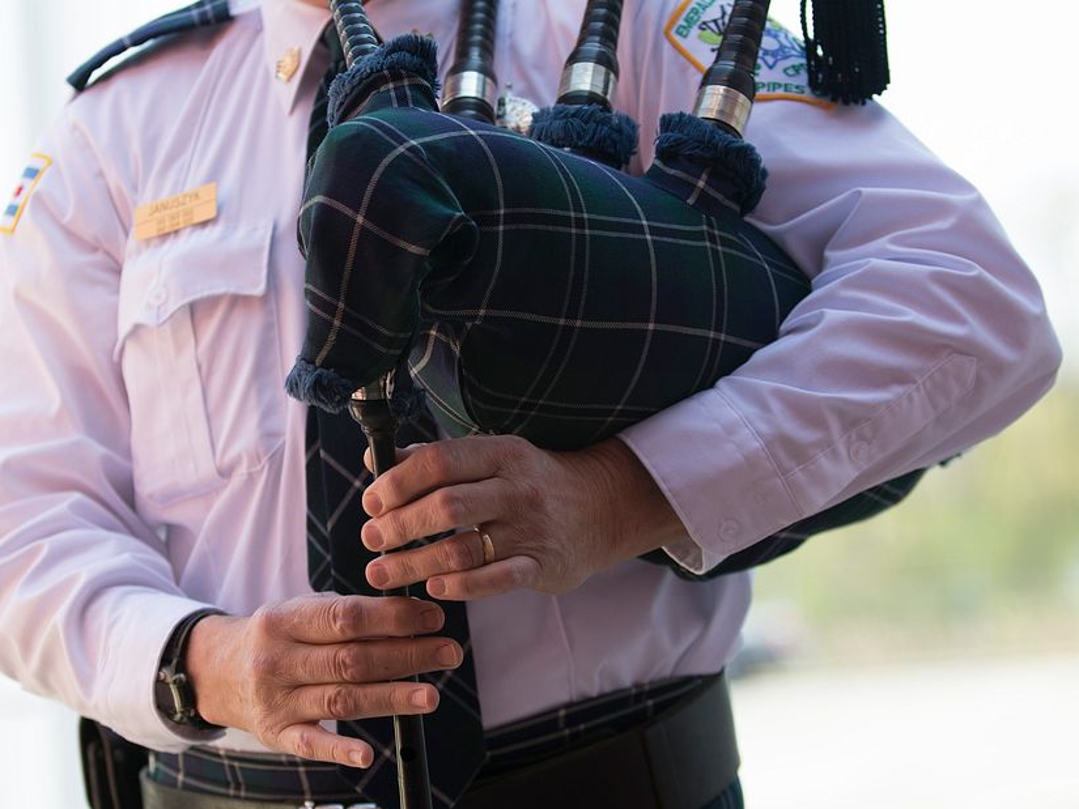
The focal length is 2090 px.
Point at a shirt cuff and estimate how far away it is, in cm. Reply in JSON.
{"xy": [712, 478], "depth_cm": 139.9}
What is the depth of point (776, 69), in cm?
155.4
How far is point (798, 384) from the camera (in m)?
1.411
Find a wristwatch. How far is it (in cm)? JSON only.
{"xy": [178, 676], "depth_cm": 149.5}
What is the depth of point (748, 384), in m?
1.411
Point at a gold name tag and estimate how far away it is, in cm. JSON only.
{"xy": [175, 212], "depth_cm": 165.9}
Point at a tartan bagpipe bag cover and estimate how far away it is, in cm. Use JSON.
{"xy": [526, 265], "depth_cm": 129.3}
